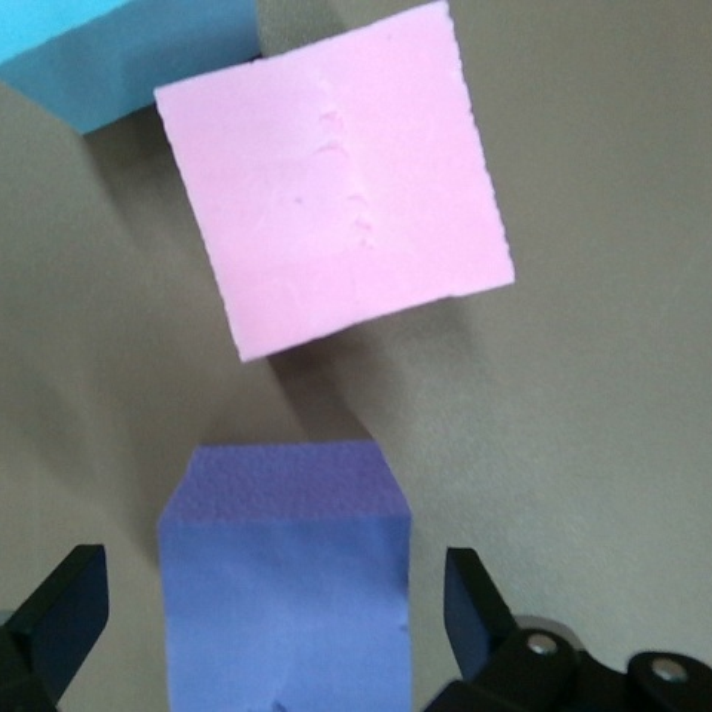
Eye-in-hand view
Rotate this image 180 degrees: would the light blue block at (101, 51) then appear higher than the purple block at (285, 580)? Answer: no
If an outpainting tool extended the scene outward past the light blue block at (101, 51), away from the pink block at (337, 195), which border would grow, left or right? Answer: left
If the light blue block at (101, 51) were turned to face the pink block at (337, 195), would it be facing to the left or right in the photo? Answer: right
